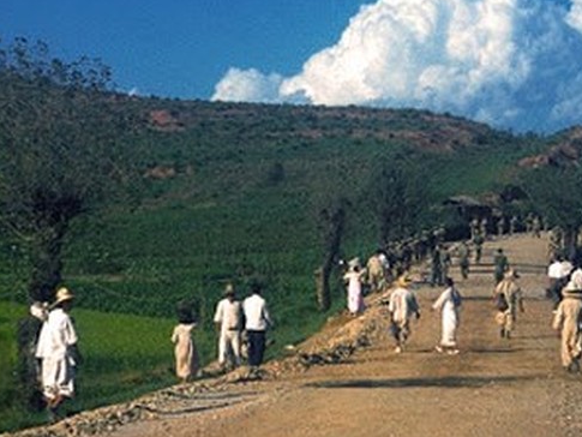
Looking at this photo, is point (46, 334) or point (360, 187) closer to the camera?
point (46, 334)

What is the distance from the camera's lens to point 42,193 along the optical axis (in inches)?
858

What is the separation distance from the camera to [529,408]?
19366 millimetres

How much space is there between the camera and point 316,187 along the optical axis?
46.6 m

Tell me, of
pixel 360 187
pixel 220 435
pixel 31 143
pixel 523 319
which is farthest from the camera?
pixel 360 187

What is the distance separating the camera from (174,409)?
20330 mm

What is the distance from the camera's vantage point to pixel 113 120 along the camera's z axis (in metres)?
22.6

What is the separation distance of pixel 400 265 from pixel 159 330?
17300mm

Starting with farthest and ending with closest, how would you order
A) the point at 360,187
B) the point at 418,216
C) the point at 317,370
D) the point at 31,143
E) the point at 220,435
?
1. the point at 418,216
2. the point at 360,187
3. the point at 317,370
4. the point at 31,143
5. the point at 220,435

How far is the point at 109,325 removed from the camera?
3581 cm

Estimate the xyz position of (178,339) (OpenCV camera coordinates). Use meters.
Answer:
(-2.04, 2.19, 23.66)

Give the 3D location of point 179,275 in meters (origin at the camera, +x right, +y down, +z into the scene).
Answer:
(-4.47, 2.28, 52.15)

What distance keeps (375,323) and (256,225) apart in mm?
39102

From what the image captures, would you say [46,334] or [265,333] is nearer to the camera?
[46,334]

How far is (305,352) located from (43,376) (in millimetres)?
11116

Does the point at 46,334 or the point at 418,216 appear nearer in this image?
the point at 46,334

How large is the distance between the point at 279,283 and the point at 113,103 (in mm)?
28254

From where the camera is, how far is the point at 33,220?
22.0 metres

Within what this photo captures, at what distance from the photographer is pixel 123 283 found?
49.5m

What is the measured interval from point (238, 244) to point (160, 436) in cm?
4812

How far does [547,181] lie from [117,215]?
23.7m

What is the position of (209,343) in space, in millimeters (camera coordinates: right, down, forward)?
(-2106, 3276, 33835)

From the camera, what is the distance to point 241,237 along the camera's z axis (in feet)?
222
